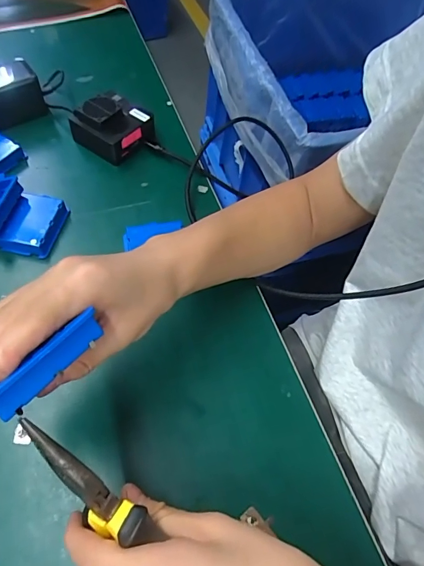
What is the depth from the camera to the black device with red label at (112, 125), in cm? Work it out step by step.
Edges: (84, 102), (154, 144)
Actual size across the line of sight ≈ 9.8 cm
Apparent size = √((154 − 84)² + (144 − 102)²) = 82 px
Focal length ≈ 400 px
Depth = focal length × actual size / apparent size = 400 × 9.8 / 82 = 47.8 cm
